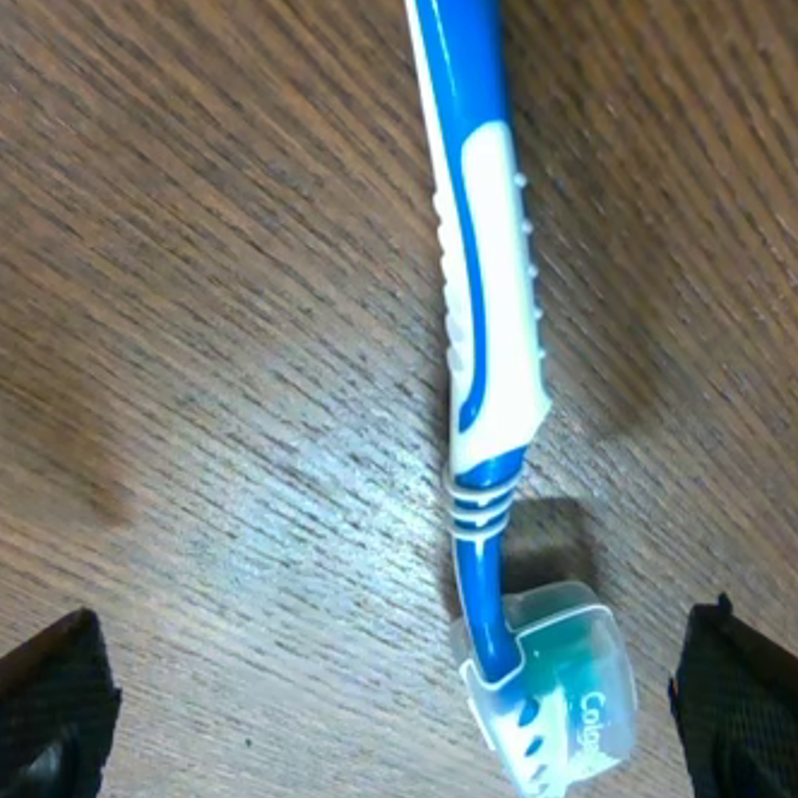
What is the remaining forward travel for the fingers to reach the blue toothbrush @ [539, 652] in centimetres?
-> 1.0 centimeters
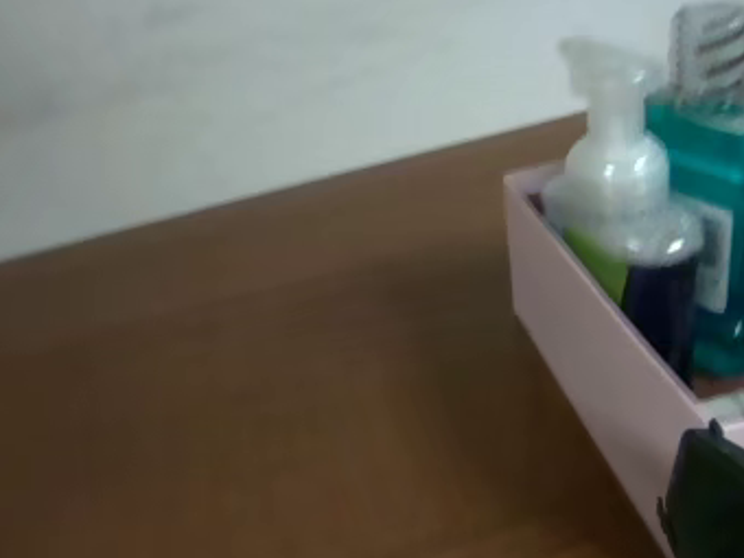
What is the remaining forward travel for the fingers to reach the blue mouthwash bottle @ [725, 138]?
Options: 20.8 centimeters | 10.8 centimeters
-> 20.8 centimeters
